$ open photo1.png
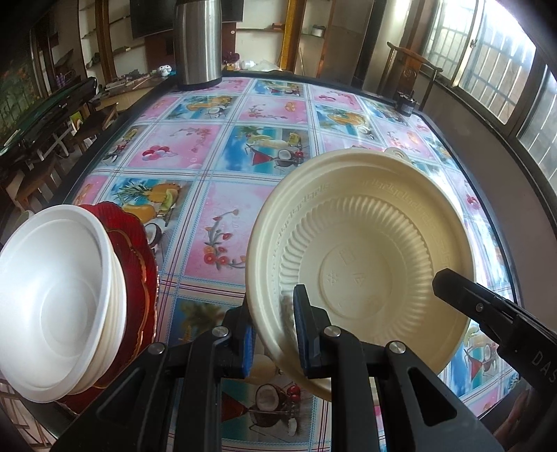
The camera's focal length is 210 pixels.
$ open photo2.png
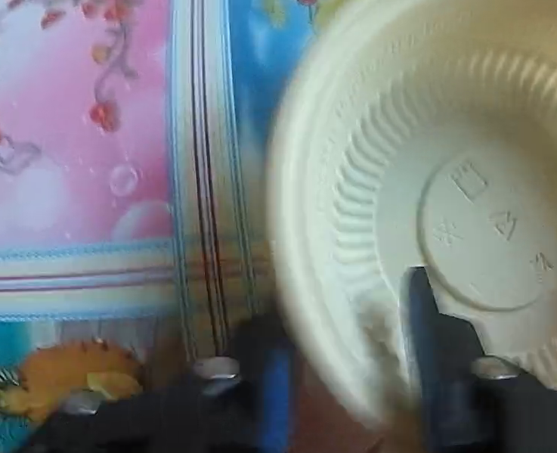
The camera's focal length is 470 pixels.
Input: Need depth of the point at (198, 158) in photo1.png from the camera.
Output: 27.2 centimeters.
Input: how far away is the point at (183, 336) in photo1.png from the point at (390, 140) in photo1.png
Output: 47.0 centimeters.
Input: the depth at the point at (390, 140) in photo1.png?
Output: 36.7 centimeters.
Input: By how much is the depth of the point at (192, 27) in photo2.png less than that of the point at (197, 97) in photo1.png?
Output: 23.8 centimeters.
